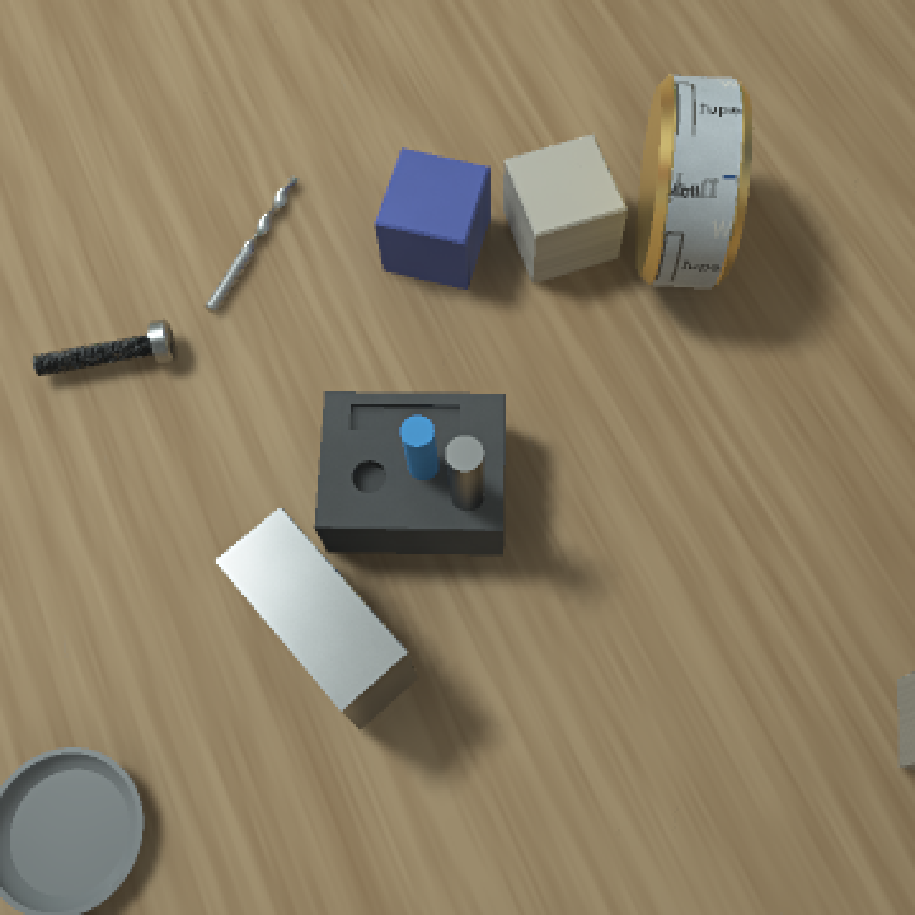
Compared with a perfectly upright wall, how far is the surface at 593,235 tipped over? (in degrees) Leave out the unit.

0

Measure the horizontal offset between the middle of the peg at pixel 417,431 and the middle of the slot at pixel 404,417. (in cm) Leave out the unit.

2.2

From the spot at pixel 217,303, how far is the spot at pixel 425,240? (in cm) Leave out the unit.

10.0

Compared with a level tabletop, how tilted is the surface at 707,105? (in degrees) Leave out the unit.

10

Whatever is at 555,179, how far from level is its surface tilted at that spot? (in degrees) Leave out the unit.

0

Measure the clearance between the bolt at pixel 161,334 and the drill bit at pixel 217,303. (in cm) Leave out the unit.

1.8

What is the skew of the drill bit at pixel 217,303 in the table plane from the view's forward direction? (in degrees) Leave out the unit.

31

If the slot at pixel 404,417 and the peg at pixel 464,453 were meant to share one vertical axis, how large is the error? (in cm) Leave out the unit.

4.1

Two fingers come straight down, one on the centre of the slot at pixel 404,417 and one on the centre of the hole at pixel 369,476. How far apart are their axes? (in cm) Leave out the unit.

2.8

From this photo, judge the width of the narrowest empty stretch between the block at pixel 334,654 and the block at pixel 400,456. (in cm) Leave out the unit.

0.6

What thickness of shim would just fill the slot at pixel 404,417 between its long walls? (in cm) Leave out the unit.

1.1

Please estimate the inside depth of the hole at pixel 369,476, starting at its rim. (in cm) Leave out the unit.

0.6

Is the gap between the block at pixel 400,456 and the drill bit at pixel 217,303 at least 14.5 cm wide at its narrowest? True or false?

false

